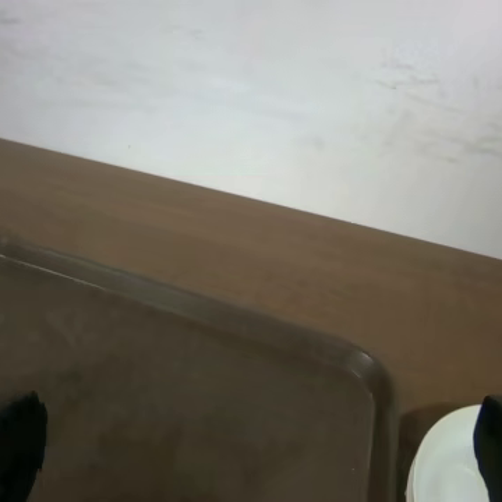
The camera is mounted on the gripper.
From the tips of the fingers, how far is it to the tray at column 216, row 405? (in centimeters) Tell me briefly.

It's 22.6 centimeters.

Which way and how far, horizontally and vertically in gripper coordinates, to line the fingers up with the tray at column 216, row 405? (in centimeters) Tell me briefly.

Move 2.9 centimeters left and 15.3 centimeters down.

